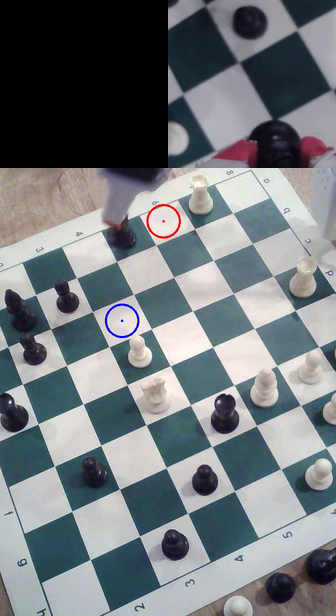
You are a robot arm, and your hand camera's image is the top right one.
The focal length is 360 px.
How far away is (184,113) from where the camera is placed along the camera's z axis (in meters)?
0.203

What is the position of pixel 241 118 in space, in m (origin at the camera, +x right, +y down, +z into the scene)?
(-0.006, 0.019, 0.199)

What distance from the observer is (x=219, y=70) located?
0.199 m

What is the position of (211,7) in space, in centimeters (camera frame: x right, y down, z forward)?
(-2.3, -4.3, 19.7)

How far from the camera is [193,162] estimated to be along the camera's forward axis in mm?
204

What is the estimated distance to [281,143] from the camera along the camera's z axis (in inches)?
4.74

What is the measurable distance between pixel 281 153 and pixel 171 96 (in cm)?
10.4

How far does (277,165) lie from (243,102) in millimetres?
85

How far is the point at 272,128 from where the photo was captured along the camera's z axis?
0.419 feet

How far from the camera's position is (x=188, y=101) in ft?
0.662

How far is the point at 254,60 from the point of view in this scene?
7.71 inches

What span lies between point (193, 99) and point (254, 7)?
2.45 inches

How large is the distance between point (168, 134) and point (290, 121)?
68 mm

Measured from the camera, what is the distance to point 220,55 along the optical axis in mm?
198

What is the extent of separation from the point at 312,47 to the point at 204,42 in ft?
0.196

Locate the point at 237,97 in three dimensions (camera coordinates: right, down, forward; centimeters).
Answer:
(-0.8, 0.8, 19.8)

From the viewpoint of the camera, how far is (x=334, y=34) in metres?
0.189

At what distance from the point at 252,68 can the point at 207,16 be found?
0.129ft
